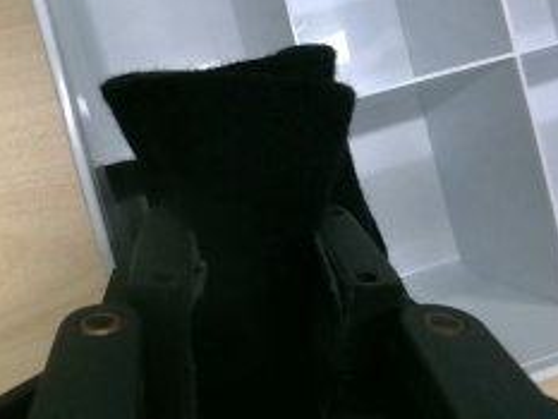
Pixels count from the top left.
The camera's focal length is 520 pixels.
farther one between point (413, 293) and point (214, 137) = point (413, 293)
3D dist point (370, 393) to the folded black cloth seen at (250, 197) = 0.036 meters
camera-to-point (504, 106) distance = 0.168 meters
